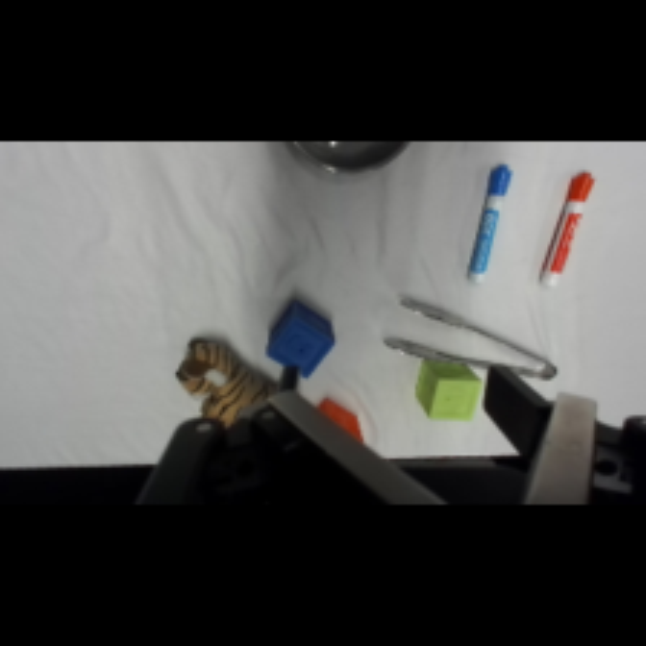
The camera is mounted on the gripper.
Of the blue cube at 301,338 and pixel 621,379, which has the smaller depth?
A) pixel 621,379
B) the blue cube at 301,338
B
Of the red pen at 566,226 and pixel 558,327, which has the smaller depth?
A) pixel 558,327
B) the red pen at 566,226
B
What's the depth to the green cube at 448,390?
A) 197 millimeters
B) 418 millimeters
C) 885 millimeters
B
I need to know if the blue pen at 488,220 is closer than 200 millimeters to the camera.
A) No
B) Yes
A
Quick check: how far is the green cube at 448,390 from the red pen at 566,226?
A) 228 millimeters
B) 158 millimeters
A
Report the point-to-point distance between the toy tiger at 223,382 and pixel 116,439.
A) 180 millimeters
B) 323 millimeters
A
